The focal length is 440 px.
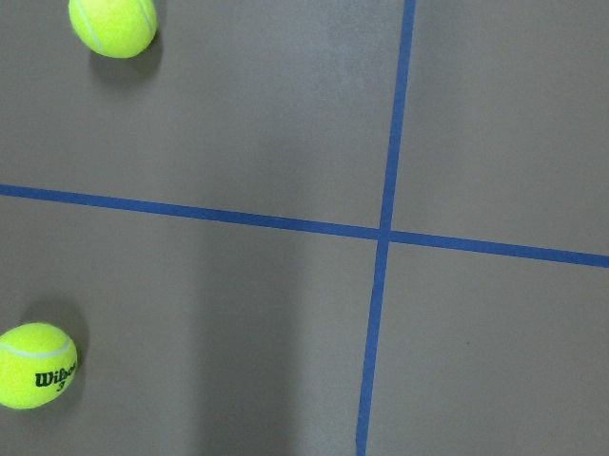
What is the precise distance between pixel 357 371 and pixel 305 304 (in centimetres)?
7.4

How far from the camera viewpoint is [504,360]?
37.7 centimetres

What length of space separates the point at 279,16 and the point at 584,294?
364 millimetres

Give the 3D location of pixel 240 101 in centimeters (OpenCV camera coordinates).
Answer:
(-5.9, -11.4, 39.9)

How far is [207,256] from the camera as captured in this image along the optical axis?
396 mm

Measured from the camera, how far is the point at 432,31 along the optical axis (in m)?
0.390

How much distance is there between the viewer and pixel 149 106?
0.404 m

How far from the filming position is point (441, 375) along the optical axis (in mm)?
379

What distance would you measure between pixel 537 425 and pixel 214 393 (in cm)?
28.0

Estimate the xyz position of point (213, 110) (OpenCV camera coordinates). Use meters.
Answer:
(-0.083, -0.106, 0.400)

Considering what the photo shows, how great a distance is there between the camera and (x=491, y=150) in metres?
0.384

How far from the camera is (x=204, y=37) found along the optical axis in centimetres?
40.3

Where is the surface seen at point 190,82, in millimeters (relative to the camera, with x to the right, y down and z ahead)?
(-104, -133, 403)

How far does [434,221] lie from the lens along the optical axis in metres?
0.384

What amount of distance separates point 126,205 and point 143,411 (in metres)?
0.187

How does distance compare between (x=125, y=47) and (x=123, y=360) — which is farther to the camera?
(x=123, y=360)

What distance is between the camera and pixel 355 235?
38.8 centimetres

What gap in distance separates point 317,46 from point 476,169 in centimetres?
18.0

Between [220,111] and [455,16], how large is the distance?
8.91 inches
